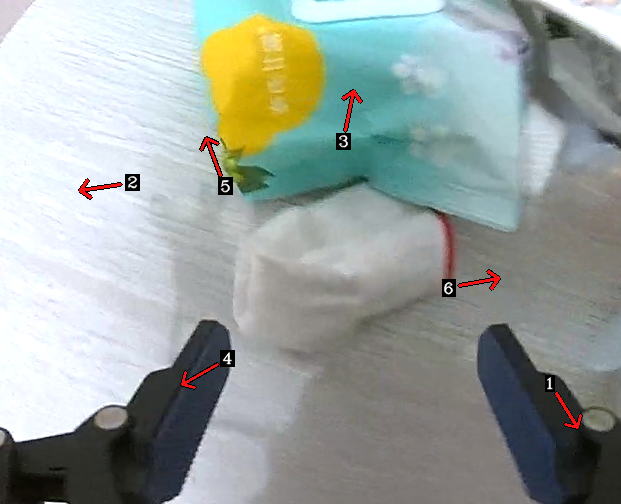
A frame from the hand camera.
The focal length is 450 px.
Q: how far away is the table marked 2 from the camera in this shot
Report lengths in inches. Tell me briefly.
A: Around 6.7 inches.
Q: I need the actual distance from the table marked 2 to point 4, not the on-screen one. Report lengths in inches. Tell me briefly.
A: Roughly 4.7 inches in a straight line.
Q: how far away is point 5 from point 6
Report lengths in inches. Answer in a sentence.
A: It's about 5.4 inches.
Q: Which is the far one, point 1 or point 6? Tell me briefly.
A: point 6
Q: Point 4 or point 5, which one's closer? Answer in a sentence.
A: Point 4 is in front.
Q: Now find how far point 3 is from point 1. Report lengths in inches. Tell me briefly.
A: Somewhere around 5.4 inches.
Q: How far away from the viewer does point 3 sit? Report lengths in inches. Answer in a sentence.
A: It's about 6.4 inches away.
